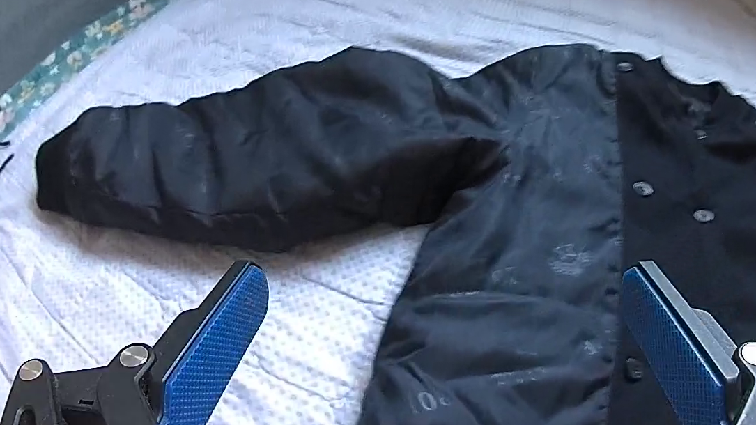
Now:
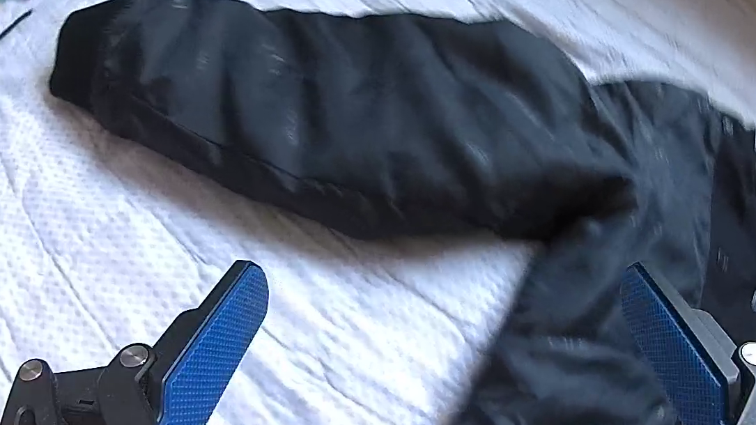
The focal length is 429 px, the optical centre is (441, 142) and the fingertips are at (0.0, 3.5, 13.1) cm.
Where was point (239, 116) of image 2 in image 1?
[165, 182]
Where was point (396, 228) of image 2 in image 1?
[295, 237]
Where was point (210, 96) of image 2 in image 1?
[145, 175]
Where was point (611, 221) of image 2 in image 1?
[485, 183]
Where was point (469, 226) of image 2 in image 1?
[361, 223]
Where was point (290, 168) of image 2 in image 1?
[205, 209]
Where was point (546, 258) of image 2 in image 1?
[433, 231]
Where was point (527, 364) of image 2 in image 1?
[415, 318]
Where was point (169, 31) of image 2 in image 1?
[111, 138]
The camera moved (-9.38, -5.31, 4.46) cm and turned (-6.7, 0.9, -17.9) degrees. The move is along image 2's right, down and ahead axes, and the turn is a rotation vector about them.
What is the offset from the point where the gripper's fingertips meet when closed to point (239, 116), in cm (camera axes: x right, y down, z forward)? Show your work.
Same point in image 1: (165, 182)
Lens distortion: too large to triangulate
Depth by eye ≈ 23.3 cm
Right of the camera ≈ -11.9 cm
Down from the camera ≈ -1.5 cm
Offset = (right, down, depth) - fingertips = (-11.9, -1.5, 23.3) - (0.0, 3.5, 13.1) = (-11.9, -5.0, 10.2) cm
If I closed now, would that point be between the fingertips? no
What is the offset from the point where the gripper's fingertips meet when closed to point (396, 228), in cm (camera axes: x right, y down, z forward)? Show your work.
Same point in image 1: (295, 237)
Lens distortion: too large to triangulate
Depth by eye ≈ 24.7 cm
Right of the camera ≈ -2.7 cm
Down from the camera ≈ 5.1 cm
Offset = (right, down, depth) - fingertips = (-2.7, 5.1, 24.7) - (0.0, 3.5, 13.1) = (-2.7, 1.6, 11.6) cm
If I closed now, would that point be between the fingertips? no
